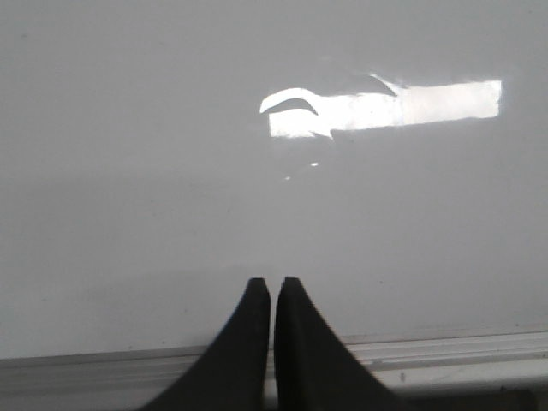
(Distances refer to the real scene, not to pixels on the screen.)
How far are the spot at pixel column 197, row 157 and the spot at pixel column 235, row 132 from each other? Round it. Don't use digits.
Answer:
Two centimetres
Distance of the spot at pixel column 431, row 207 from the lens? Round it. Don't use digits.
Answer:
Twenty centimetres
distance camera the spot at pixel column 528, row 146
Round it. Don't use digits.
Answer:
Twenty-one centimetres
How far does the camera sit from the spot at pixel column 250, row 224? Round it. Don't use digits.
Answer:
Twenty centimetres
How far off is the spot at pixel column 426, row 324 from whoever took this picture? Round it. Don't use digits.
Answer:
Twenty centimetres
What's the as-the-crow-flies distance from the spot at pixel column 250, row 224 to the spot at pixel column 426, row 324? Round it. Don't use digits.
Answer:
Ten centimetres
